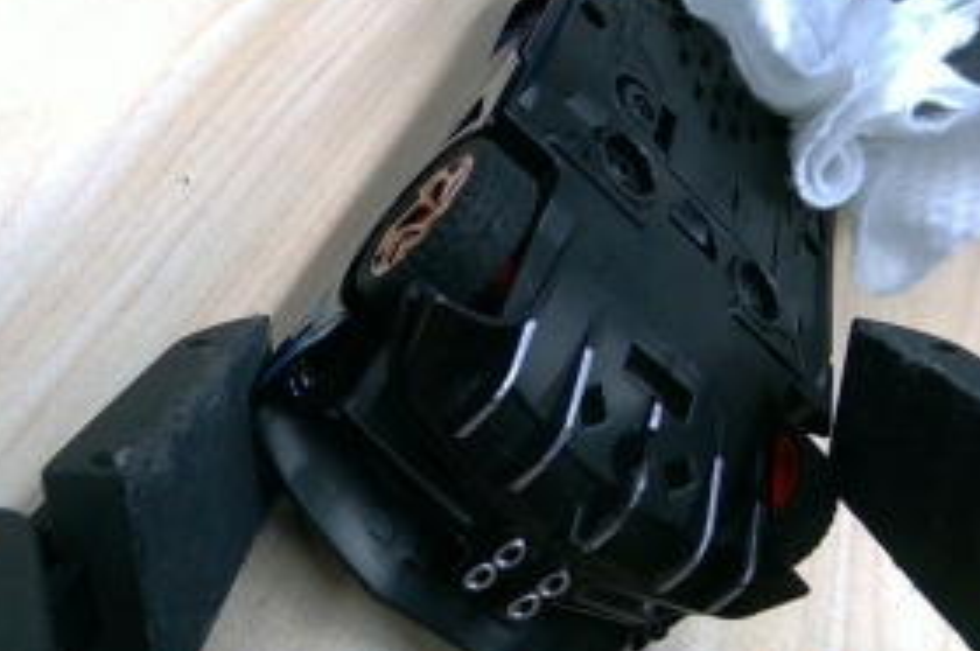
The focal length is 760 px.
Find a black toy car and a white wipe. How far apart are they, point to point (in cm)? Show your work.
Black toy car: pixel (547, 407), depth ≈ 7.2 cm
White wipe: pixel (946, 162), depth ≈ 11.7 cm
Difference across the image ≈ 7.3 cm
Depth difference = 11.7 - 7.2 = 4.5 cm
Distance = √(difference across the image² + depth difference²) = √(7.3² + 4.5²) = 8.6 cm
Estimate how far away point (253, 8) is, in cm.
13.9
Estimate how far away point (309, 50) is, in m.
0.140
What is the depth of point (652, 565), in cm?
7.7
